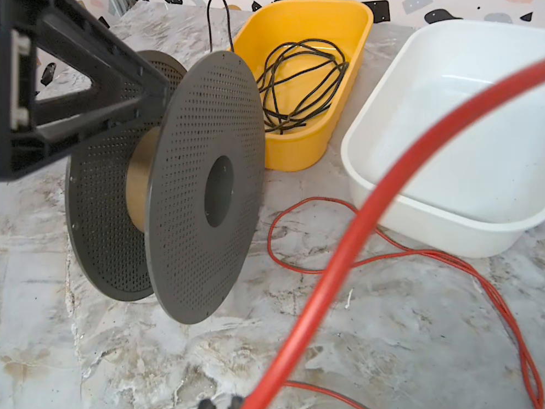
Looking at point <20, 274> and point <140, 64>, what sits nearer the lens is point <140, 64>.
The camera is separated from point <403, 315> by 32.6 centimetres.
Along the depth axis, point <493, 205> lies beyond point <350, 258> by 30.0 centimetres.
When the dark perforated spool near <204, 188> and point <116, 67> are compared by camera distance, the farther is the dark perforated spool near <204, 188>.
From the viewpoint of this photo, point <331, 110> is 38.1 centimetres away.
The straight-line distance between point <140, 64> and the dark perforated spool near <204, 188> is 10.4 centimetres.
